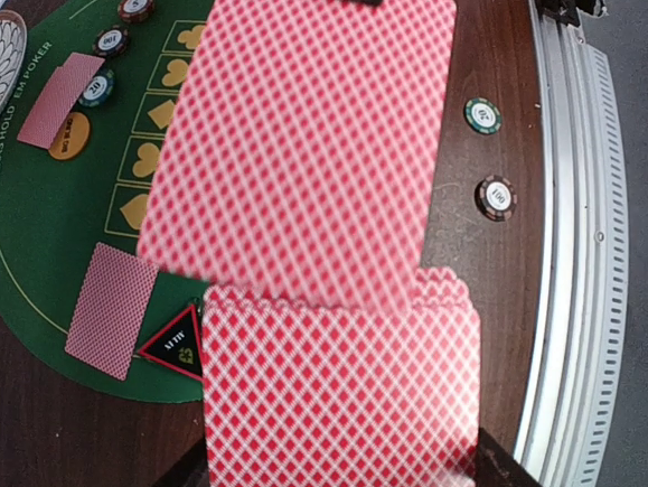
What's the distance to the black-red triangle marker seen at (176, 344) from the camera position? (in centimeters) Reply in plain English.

From the viewpoint of this photo, the black-red triangle marker seen at (176, 344) is 26.2cm away.

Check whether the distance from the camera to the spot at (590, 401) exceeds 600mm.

No

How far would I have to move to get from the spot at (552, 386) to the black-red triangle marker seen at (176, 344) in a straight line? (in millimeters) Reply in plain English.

Taking depth into account, the spot at (552, 386) and the black-red triangle marker seen at (176, 344) are 333mm apart.

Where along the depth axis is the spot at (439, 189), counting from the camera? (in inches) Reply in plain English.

In this image, the depth of the spot at (439, 189) is roughly 12.4in.

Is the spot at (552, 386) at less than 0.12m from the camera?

No

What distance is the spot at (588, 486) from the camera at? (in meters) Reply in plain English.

The depth of the spot at (588, 486) is 0.273m.

